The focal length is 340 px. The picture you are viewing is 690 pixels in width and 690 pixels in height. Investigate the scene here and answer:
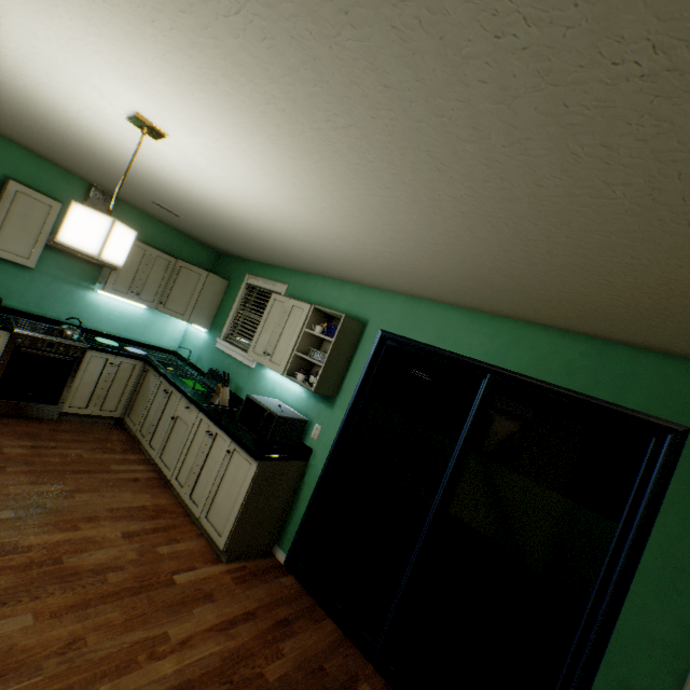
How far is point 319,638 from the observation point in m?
2.34

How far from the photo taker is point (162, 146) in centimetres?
186

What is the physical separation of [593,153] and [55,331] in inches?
184

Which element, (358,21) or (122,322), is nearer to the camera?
(358,21)

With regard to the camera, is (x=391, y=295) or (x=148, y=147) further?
(x=391, y=295)

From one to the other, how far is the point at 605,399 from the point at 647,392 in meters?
0.19

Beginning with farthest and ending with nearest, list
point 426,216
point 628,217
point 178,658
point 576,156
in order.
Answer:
point 178,658 → point 426,216 → point 628,217 → point 576,156

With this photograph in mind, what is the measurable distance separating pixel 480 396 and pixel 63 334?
405 centimetres

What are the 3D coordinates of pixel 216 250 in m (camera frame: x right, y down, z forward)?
(-1.82, -1.33, 4.87)

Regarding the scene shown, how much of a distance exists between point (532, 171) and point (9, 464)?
396 centimetres

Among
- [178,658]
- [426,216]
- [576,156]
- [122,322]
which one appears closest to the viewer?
[576,156]

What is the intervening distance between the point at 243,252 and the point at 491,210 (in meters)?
3.46

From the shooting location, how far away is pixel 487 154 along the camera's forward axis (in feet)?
3.12

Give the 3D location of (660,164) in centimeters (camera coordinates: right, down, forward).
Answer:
(70, -40, 77)

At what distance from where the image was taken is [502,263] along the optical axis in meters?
1.58

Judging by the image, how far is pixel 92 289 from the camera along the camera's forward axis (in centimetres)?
405

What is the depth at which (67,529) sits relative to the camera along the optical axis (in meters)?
2.37

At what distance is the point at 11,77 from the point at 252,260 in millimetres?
2699

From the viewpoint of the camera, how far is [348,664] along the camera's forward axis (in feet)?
7.32

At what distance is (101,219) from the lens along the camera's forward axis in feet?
5.13

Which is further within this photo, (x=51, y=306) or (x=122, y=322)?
(x=122, y=322)

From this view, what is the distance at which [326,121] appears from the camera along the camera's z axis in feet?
3.59

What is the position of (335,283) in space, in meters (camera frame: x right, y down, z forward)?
(-0.09, -0.62, 3.44)
